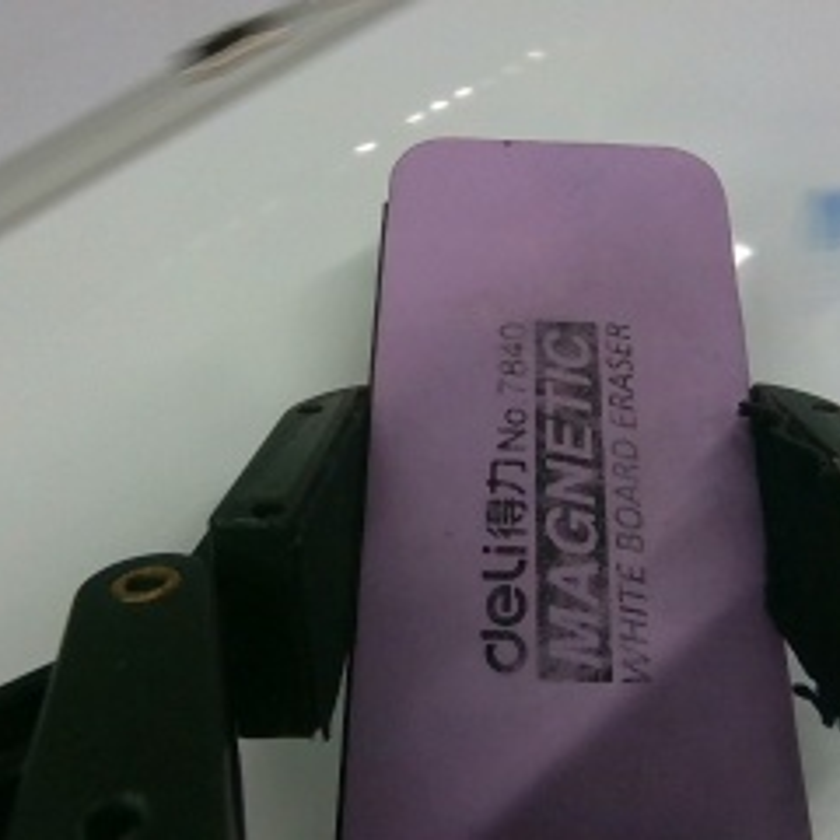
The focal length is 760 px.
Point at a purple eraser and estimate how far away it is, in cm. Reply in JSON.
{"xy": [572, 691], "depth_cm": 7.7}
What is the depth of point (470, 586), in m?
0.080
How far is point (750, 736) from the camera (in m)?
0.075
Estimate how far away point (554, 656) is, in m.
0.078
